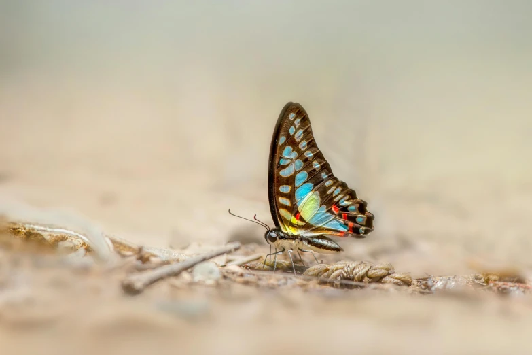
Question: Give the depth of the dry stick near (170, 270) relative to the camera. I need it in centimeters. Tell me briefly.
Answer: The dry stick near (170, 270) is at a depth of 15.6cm.

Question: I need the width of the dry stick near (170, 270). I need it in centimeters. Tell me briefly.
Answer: The dry stick near (170, 270) measures 0.3cm across.

